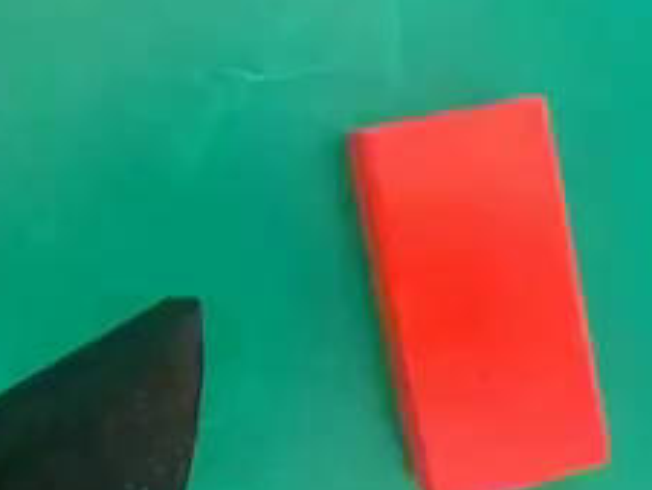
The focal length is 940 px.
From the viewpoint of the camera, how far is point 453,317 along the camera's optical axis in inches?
5.22

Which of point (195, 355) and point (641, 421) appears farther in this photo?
point (641, 421)

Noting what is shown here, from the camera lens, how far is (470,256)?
0.132 meters

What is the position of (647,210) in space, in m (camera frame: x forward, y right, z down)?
(0.155, 0.054, -0.006)

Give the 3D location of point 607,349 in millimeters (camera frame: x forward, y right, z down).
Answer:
(156, 47, 17)

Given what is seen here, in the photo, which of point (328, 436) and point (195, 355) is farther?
point (328, 436)

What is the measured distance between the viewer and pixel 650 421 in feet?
0.520

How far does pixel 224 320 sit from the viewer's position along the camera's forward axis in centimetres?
14.5

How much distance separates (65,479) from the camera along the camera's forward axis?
0.073m

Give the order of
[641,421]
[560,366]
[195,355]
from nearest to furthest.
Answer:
[195,355], [560,366], [641,421]

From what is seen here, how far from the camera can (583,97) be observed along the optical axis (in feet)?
0.497

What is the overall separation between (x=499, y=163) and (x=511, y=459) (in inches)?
1.66

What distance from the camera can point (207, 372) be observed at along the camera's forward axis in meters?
0.145

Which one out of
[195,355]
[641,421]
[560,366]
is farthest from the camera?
[641,421]

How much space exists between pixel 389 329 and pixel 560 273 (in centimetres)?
2.7

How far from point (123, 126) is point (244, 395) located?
45mm

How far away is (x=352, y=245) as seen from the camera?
14.7 cm

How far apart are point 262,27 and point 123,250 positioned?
1.56 inches

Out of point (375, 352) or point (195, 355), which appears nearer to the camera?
point (195, 355)

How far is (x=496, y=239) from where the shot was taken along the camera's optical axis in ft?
0.430

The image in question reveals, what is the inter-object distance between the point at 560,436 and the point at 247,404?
47 mm

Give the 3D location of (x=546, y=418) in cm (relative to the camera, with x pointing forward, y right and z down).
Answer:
(13.4, 3.2, 2.5)

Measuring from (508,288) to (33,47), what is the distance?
7.7cm
